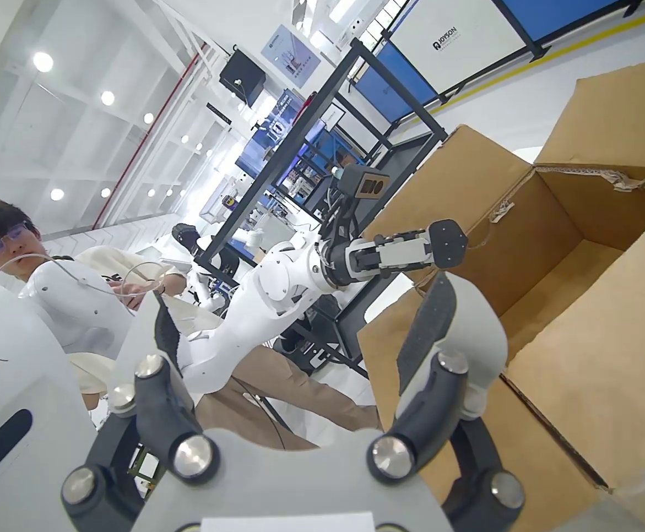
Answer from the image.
If I'm looking through this camera, how far away is the point at (232, 3)? No need to be exact.
2.84 meters
Between the point at (232, 3) and the point at (449, 240), what's the distance? No need to be exact.
4.17 meters
Distance of the point at (131, 379) from the lens? No need to be exact.
0.08 meters
